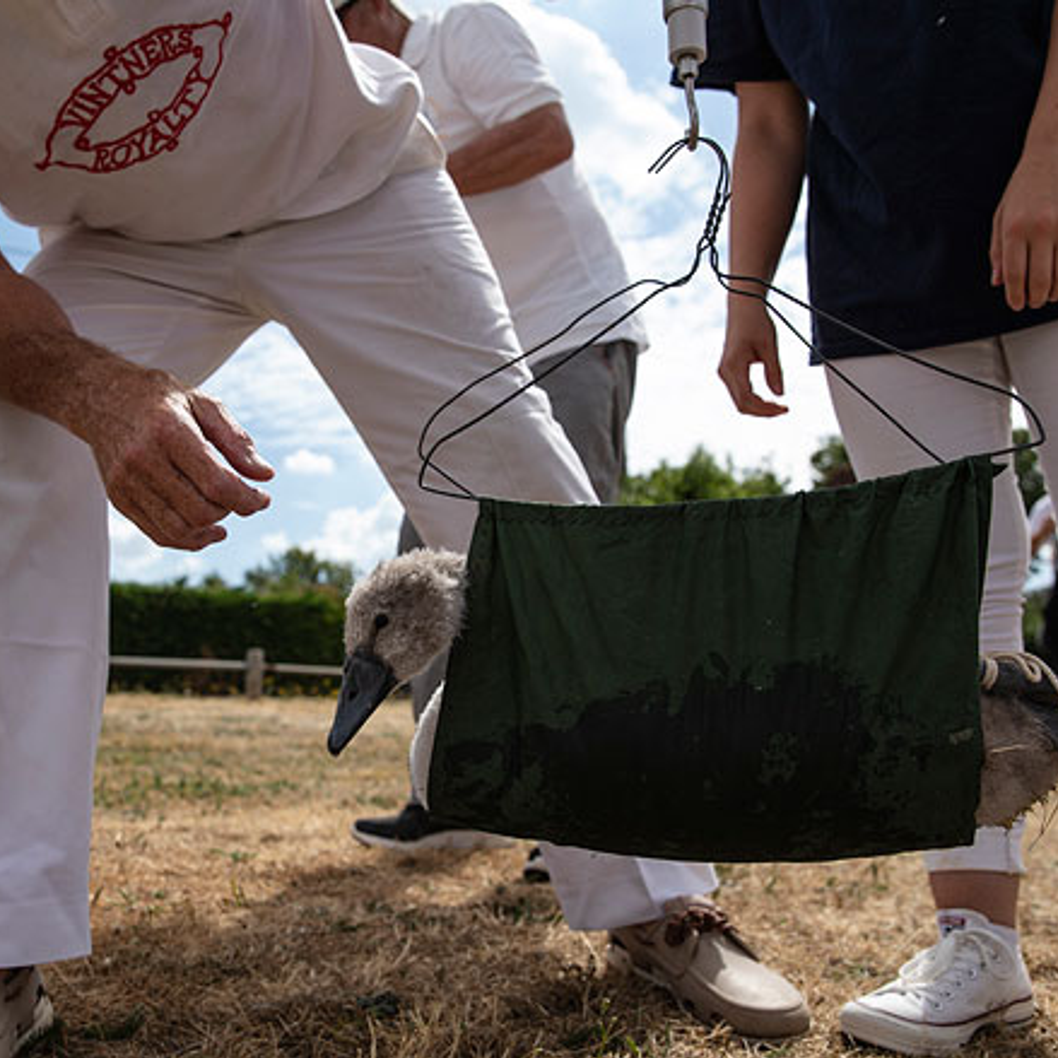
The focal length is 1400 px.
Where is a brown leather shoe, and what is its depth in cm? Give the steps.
Location: (709, 970)
Endpoints: (615, 929), (808, 1027)
Size in pixels = √((808 - 615)² + (1027 - 929)²) = 216 px
Physical size ≈ 23.9 cm
Depth = focal length × physical size / size in pixels = 1400 × 23.9 / 216 = 154.9 cm
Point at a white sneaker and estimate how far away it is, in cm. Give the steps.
Location: (945, 994)
Endpoints: (847, 1035), (1023, 957)
Size in pixels = √((1023 - 847)² + (1035 - 957)²) = 193 px
Physical size ≈ 20.3 cm
Depth = focal length × physical size / size in pixels = 1400 × 20.3 / 193 = 147.3 cm
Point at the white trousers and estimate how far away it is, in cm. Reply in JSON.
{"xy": [51, 533], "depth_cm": 146.4}
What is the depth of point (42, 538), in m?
1.458
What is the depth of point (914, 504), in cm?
113.7
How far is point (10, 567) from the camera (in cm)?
143.2
